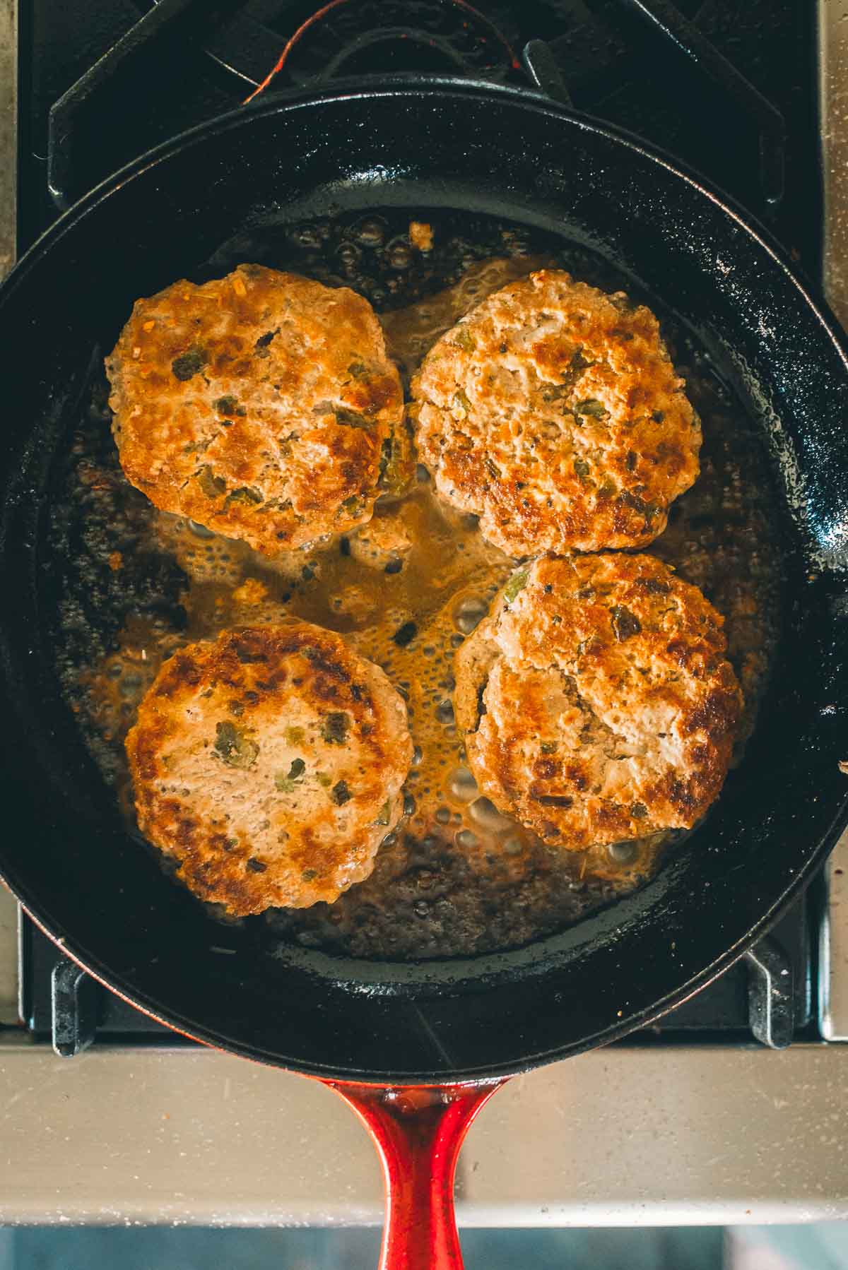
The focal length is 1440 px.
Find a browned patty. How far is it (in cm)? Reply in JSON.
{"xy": [256, 407], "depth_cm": 42.9}
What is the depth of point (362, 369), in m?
0.431
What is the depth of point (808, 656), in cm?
46.1
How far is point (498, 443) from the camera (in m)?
0.431
